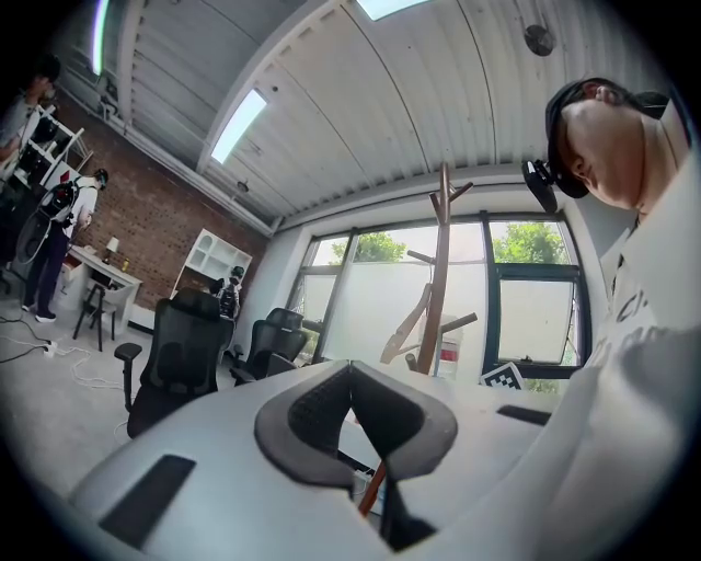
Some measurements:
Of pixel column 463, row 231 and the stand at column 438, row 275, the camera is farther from pixel column 463, row 231.
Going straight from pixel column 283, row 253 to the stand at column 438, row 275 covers 291 cm.
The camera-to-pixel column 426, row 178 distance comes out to 159 cm.
